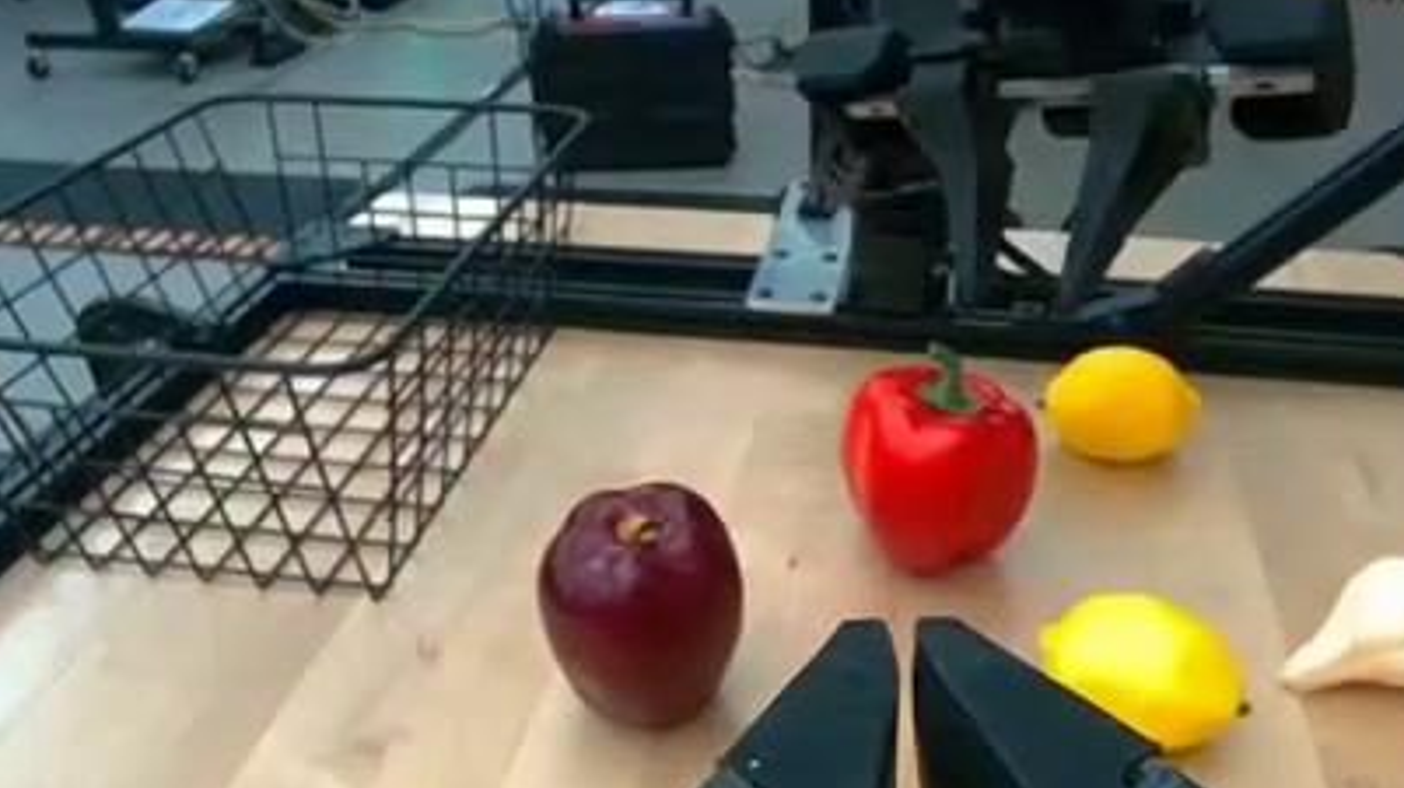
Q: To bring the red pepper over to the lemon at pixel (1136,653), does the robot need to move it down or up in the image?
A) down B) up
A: A
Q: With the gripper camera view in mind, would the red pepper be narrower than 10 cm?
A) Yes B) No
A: A
